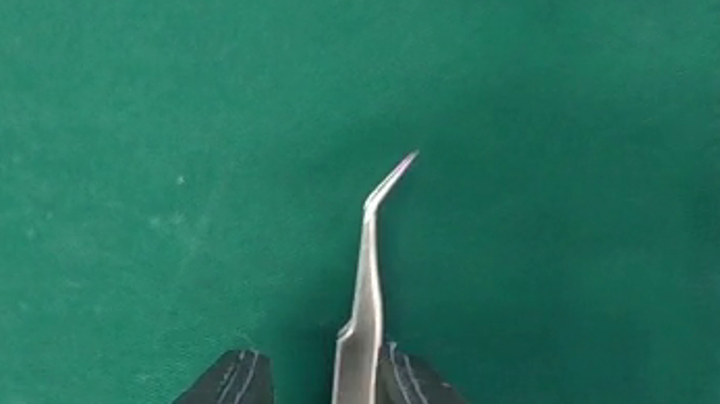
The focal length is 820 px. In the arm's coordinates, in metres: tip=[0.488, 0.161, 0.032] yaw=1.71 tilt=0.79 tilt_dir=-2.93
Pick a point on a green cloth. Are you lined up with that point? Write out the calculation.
Green cloth: pixel (52, 56)
Where the gripper would land if it went straight down: (316, 336)
Gap right in the image ≈ -0.056 m
Gap up in the image ≈ 0.058 m
Image right, in the arm's axes = (cos(yaw), sin(yaw)) = (cos(1.71), sin(1.71)) = (-0.139, 0.990)
Image up, in the arm's axes = (-sin(yaw), cos(yaw)) = (-0.990, -0.139)
Move = gap right × image right + gap up × image up = -0.056 × (-0.139, 0.990) + 0.058 × (-0.990, -0.139) = (-0.050, -0.064) m
New position = tip + move = (0.488, 0.161) + (-0.050, -0.064) = (0.438, 0.097) m
Distance to move = √((-0.050)² + (-0.064)²) = 0.081 m
Lined up (within 0.02 m)? 0.081 ≥ 0.02, so no
